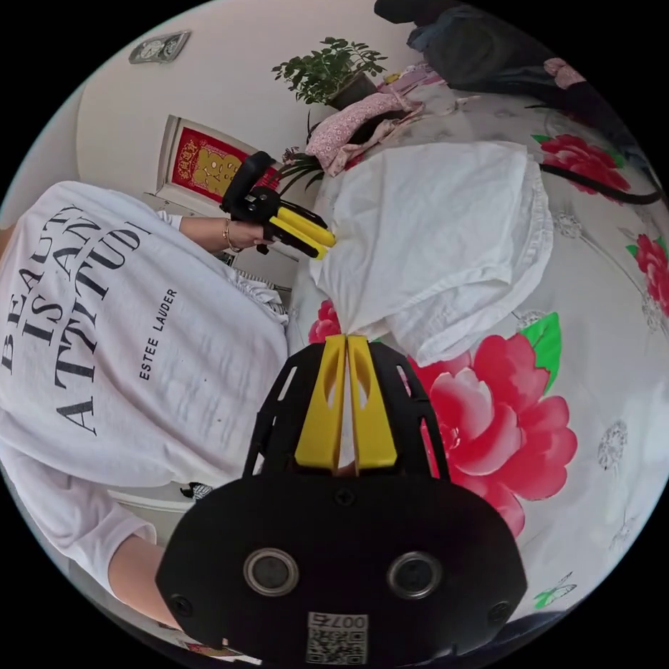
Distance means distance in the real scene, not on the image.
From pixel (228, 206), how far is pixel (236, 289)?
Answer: ~152 millimetres.
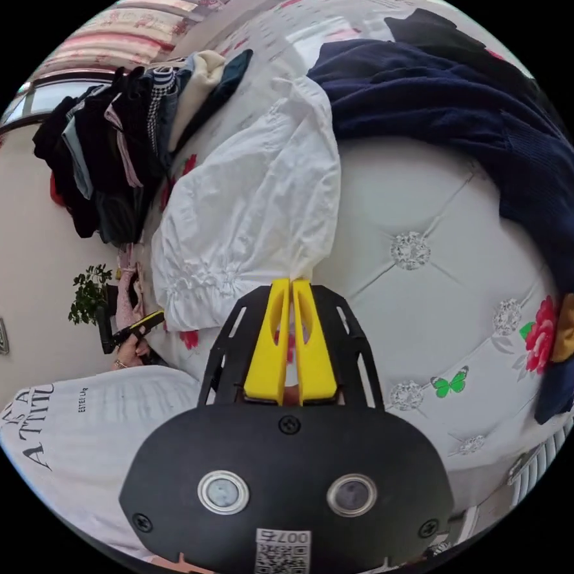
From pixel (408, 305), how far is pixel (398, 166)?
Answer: ~152 millimetres.
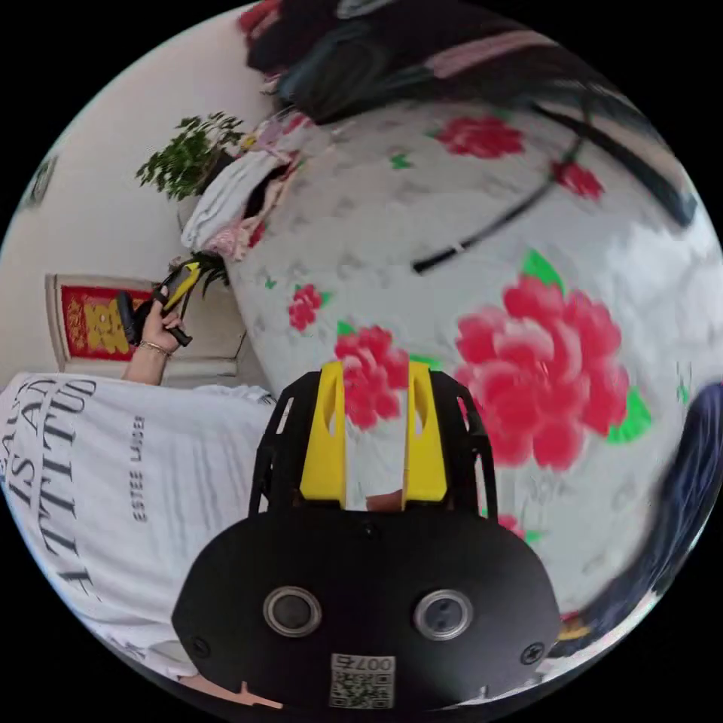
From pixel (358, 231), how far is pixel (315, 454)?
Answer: ~375 millimetres.
